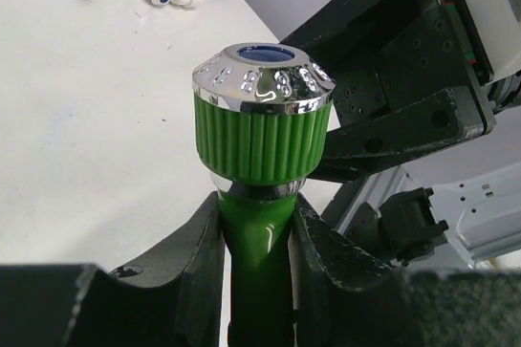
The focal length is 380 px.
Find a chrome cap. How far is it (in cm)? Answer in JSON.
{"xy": [273, 78], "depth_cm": 9.3}
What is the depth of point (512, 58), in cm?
15.2
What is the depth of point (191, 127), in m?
0.509
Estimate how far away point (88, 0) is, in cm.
51.0
